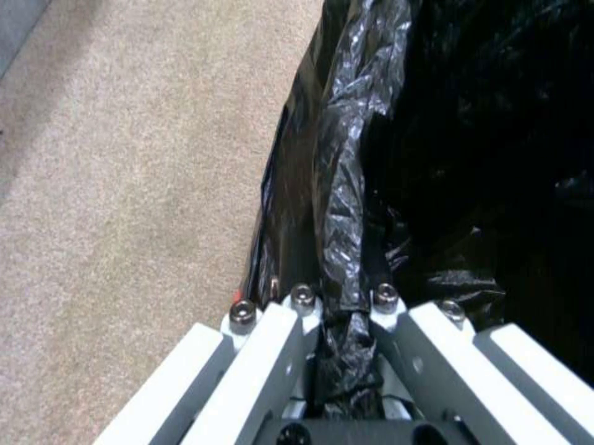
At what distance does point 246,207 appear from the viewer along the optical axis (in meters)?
0.345

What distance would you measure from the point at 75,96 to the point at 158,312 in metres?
0.216

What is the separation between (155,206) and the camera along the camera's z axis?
1.079ft

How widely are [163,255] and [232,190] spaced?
9.1cm

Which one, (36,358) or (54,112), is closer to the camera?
(36,358)

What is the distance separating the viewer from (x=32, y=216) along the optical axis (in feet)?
1.003

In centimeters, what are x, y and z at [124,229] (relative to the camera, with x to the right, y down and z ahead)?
(-18.1, 0.6, 31.7)

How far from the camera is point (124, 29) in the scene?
376 millimetres

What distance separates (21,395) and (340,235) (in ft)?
1.082

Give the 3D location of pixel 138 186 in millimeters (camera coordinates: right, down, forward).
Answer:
(-173, -29, 331)

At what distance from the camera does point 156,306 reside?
304 millimetres

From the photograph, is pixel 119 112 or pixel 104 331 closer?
pixel 104 331

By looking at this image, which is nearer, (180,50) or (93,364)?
(93,364)

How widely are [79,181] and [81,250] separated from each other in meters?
0.059

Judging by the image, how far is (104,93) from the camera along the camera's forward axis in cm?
35.2

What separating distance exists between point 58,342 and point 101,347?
1.49 inches

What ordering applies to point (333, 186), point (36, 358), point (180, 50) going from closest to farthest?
point (333, 186), point (36, 358), point (180, 50)

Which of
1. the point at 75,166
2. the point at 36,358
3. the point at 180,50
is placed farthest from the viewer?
the point at 180,50

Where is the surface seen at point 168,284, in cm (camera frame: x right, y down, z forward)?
(-13.1, 4.9, 31.1)

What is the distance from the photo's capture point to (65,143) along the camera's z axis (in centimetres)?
33.0

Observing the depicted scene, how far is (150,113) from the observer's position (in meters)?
0.355

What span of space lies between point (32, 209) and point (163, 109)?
0.153 metres

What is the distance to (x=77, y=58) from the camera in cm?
35.7
